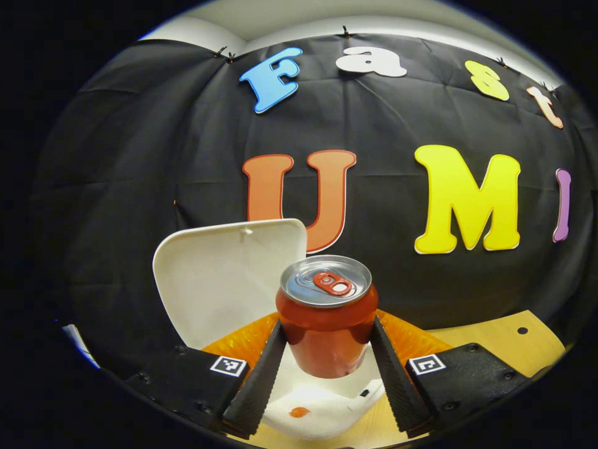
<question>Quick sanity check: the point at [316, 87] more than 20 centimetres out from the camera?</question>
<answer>yep</answer>
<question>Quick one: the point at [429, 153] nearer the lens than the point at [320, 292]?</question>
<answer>nope</answer>
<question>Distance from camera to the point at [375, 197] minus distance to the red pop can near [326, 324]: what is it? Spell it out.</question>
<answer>thirty-two centimetres</answer>
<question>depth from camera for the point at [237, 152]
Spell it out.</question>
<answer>fifty-two centimetres</answer>
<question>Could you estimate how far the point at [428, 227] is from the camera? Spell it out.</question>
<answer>thirty-seven centimetres</answer>
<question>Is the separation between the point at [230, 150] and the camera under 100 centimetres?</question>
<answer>yep</answer>
